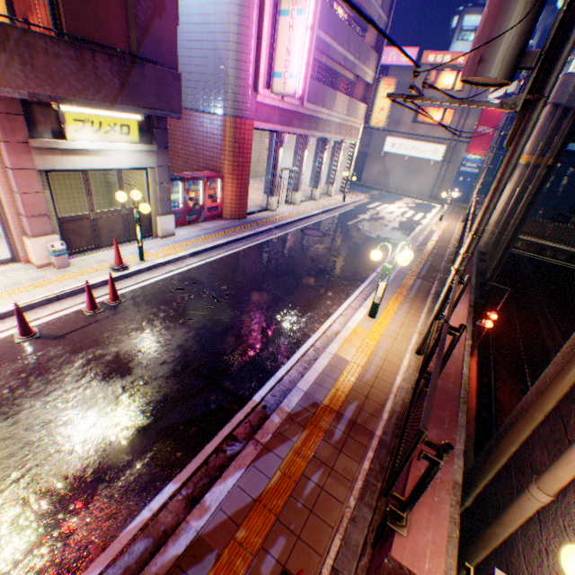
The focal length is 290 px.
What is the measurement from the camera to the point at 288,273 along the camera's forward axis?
10.7 meters

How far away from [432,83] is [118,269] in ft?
112

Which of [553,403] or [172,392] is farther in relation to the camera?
[172,392]

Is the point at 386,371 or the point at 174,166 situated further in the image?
the point at 174,166

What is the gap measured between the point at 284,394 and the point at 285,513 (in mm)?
2121

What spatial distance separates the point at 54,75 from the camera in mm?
6281

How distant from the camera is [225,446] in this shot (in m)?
4.71

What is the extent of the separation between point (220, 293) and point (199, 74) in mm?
10282

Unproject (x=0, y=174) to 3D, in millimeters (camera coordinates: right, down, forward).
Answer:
(-7055, -2771, 7066)

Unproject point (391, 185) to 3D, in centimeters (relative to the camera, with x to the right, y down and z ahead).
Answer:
(1198, -1177, 3319)

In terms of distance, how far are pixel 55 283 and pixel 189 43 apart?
449 inches

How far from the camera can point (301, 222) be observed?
55.2 ft

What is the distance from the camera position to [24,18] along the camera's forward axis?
22.1ft

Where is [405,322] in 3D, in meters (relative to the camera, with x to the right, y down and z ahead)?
(3.47, 1.04, 8.44)

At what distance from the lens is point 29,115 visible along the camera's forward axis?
6969 millimetres

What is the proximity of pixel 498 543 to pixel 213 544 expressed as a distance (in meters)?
3.59

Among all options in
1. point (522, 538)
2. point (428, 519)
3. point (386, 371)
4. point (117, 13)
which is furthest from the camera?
point (117, 13)

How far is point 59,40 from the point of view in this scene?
615 cm

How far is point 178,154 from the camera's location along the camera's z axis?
579 inches

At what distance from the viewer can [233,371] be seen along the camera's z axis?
20.1ft

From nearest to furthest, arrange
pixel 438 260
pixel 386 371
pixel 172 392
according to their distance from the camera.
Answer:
pixel 172 392, pixel 386 371, pixel 438 260

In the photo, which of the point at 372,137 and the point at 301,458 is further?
the point at 372,137

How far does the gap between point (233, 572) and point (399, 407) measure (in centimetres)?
378
